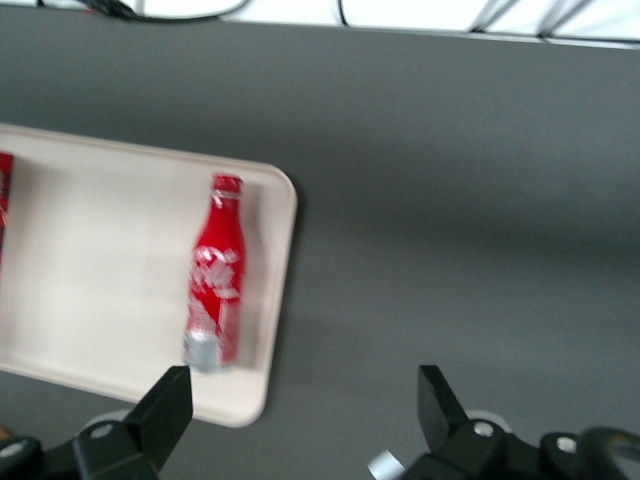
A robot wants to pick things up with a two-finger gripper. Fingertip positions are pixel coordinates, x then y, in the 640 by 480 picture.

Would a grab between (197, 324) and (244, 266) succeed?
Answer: No

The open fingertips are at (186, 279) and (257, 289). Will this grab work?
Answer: Yes

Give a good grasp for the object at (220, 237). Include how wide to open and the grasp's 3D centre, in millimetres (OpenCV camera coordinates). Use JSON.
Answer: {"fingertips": [[188, 261], [257, 297]], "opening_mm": 80, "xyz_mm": [-101, 38, 382]}

